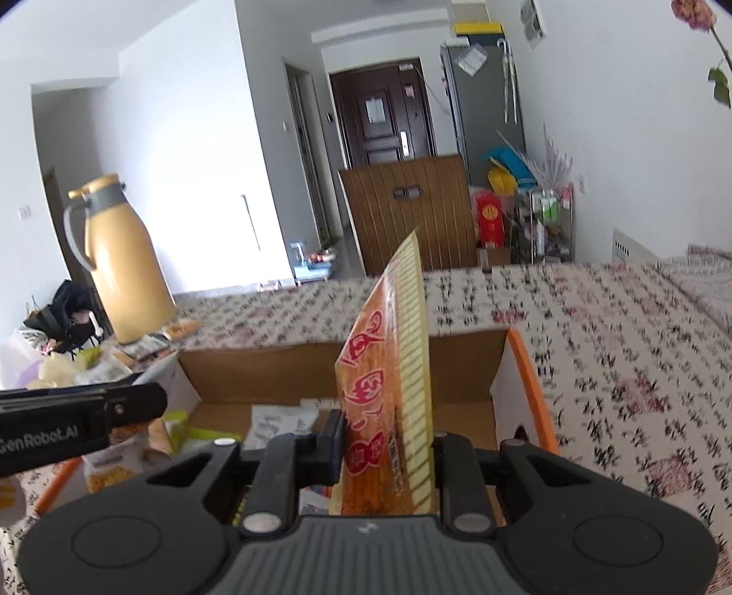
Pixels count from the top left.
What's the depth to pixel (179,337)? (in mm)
536 mm.
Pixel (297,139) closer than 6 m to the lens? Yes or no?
Yes.
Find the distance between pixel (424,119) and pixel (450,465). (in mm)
4830 mm.
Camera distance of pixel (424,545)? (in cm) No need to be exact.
5 cm.
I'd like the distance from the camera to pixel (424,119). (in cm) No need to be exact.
422 cm.
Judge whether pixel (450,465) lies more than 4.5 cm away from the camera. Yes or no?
Yes.
